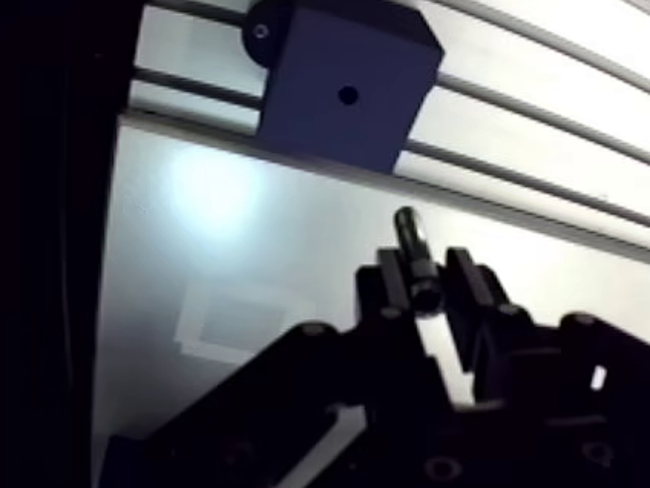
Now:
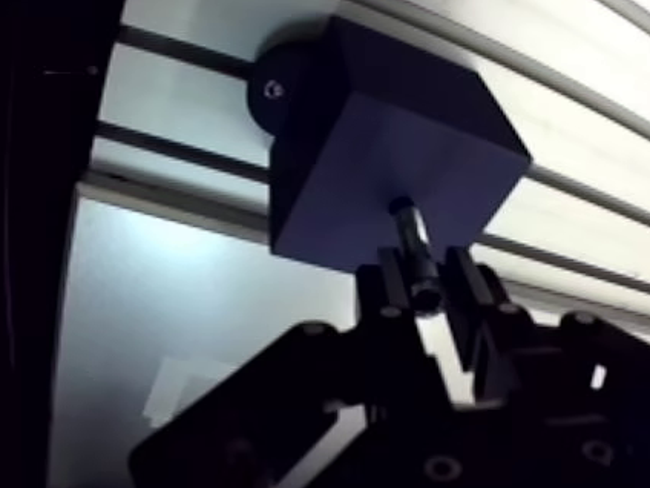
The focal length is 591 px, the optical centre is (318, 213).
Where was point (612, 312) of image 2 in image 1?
[589, 235]
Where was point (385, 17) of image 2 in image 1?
out of view
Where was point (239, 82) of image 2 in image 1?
[236, 29]
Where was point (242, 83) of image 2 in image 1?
[239, 30]
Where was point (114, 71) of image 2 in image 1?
[145, 27]
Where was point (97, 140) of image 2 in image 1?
[134, 82]
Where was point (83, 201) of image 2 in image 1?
[123, 130]
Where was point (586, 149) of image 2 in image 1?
[527, 73]
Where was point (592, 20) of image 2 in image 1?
out of view
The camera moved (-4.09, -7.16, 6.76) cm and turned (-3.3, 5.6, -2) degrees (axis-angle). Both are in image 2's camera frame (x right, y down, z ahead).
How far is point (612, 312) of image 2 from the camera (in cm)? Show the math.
Same point in image 1: (589, 235)
Lens distortion: too large to triangulate
Depth ≈ 37.9 cm
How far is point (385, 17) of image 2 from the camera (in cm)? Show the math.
Same point in image 1: out of view, so can't triangulate
Depth ≈ 23.7 cm
